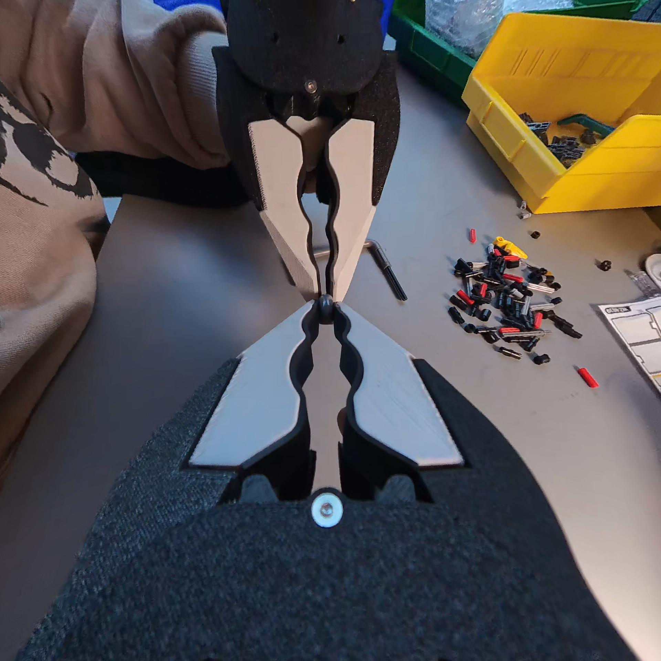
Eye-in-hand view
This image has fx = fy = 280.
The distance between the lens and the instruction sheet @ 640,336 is 9.4 inches.
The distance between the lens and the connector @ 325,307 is 5.6 inches.
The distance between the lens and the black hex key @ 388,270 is 9.7 inches.
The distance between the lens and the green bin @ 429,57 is 15.8 inches.
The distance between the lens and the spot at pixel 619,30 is 13.1 inches.
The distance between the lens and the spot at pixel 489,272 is 10.1 inches.
